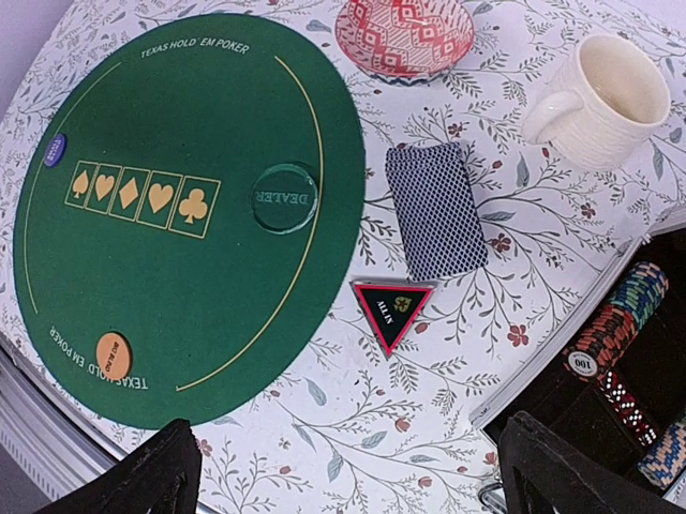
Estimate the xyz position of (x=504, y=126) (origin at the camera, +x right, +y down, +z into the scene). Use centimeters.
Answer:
(14.2, -11.4, 29.2)

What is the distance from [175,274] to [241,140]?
13.9 centimetres

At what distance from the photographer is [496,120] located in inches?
11.55

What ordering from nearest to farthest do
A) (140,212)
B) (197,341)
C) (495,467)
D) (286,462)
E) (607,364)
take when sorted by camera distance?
1. (607,364)
2. (495,467)
3. (286,462)
4. (197,341)
5. (140,212)

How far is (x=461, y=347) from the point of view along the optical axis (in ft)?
0.883

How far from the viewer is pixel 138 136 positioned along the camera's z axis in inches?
13.68

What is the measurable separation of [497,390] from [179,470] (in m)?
0.248

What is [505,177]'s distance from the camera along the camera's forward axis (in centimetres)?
28.5

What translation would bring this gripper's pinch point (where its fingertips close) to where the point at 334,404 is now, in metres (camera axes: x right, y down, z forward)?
(-0.009, 0.067, 0.183)

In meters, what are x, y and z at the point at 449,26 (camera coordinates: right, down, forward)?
(0.096, -0.210, 0.281)

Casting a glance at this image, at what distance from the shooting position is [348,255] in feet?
0.957

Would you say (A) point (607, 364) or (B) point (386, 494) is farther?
(B) point (386, 494)

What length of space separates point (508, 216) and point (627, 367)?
6.66 inches

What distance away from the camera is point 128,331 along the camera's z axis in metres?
0.312

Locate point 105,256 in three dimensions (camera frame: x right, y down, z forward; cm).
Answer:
(-25.2, 0.1, 32.9)

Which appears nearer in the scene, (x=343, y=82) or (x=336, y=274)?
(x=336, y=274)

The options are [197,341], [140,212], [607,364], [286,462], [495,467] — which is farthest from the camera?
[140,212]

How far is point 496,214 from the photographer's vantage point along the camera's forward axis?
281mm

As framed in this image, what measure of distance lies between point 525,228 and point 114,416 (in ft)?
1.415

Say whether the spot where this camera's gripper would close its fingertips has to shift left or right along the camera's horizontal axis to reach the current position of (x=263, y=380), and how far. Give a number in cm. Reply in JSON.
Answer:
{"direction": "left", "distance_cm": 6.9}

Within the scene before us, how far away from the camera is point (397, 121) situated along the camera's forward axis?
0.306 metres

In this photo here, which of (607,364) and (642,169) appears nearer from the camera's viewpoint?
(607,364)

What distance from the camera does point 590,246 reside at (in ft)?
0.867

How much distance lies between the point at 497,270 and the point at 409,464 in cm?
17.2

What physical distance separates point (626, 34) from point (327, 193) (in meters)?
0.406

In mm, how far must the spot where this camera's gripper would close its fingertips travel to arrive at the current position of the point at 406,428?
197

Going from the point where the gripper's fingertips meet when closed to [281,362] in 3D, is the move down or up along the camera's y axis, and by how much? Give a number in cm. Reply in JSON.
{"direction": "down", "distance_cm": 3.5}
